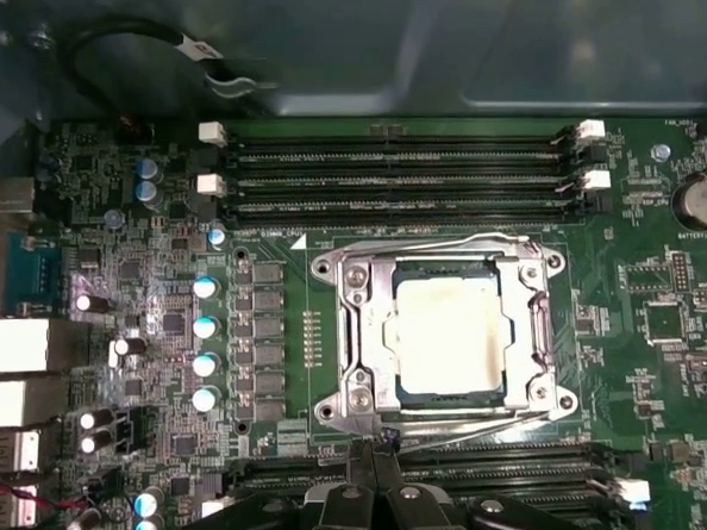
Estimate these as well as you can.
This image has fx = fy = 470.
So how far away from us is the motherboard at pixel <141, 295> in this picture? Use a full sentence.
Looking through the camera, the motherboard at pixel <141, 295> is about 0.183 m away.

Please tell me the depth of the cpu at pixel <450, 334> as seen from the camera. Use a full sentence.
The depth of the cpu at pixel <450, 334> is 0.181 m.

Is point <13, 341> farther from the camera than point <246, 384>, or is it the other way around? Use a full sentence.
Of point <13, 341> and point <246, 384>, the camera is farther from point <246, 384>.

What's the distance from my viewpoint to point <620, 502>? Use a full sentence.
By my estimate, point <620, 502> is 0.170 m from the camera.

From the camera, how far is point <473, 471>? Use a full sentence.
The distance between the lens and point <473, 471> is 0.179 m.

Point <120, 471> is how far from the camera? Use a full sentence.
From the viewpoint of this photo, point <120, 471> is 0.172 m away.

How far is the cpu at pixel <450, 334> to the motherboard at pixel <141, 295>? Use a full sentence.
The cpu at pixel <450, 334> and the motherboard at pixel <141, 295> are 0.122 m apart.

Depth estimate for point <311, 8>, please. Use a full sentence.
Point <311, 8> is at a depth of 0.141 m.

